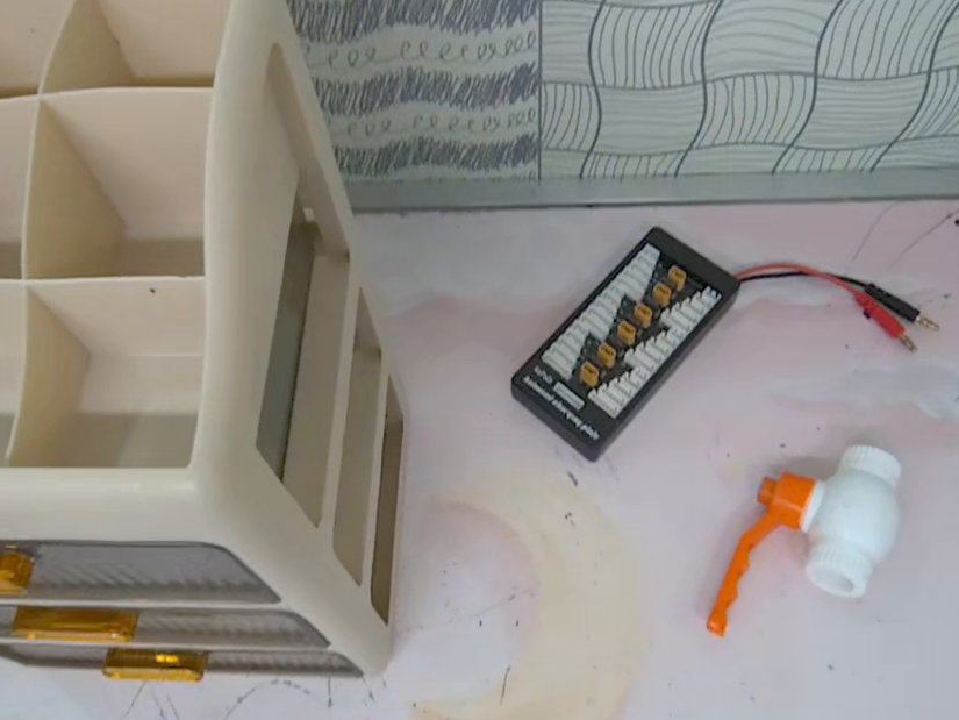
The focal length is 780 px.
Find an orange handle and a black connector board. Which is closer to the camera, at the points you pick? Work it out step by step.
Orange handle: at (787, 493), depth ≈ 42.0 cm
Black connector board: at (585, 383), depth ≈ 47.1 cm
Compare the depths: 42.0 < 47.1
Closer to the camera: orange handle
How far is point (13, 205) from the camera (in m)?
0.254
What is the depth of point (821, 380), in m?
0.474
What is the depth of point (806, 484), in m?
0.419
